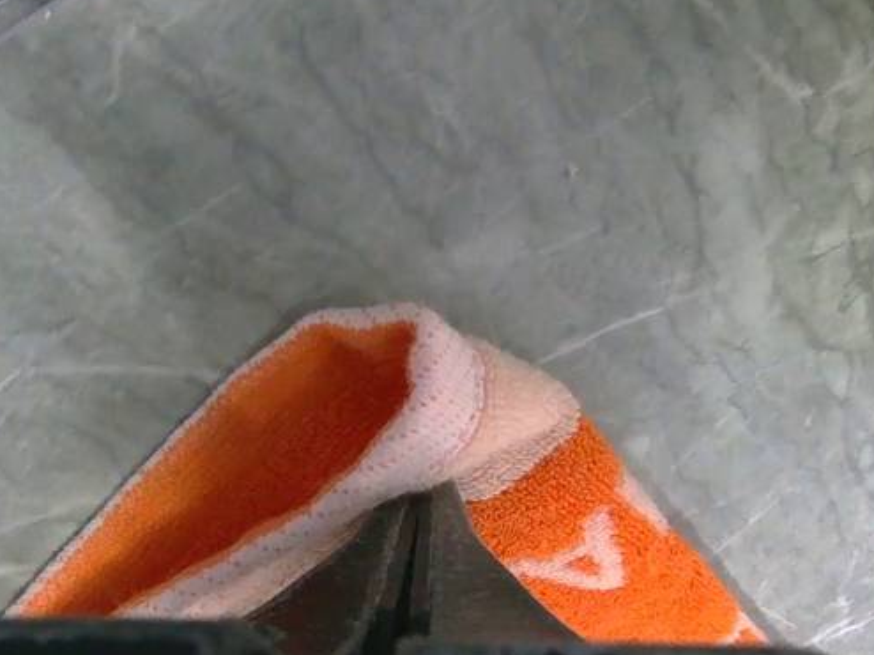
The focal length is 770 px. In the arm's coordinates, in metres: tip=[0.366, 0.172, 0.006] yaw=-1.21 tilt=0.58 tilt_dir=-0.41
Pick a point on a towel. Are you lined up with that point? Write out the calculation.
Towel: at (377, 408)
Spot straight below the gripper: (419, 467)
Error right in the picture ~ -0.013 m
Error up in the picture ~ 0.023 m
Picture right, in the arm's axes = (cos(yaw), sin(yaw)) = (cos(-1.21), sin(-1.21)) = (0.353, -0.936)
Picture up, in the arm's axes = (-sin(yaw), cos(yaw)) = (0.936, 0.353)
Move = error right * picture right + error up * picture up = -0.013 * (0.353, -0.936) + 0.023 * (0.936, 0.353) = (0.017, 0.020) m
Goal = tip + move = (0.366, 0.172) + (0.017, 0.020) = (0.383, 0.192) m
Distance to move = sqrt(0.017**2 + 0.020**2) = 0.026 m
Lined up (within 0.02 m)? 0.026 >= 0.02, so no
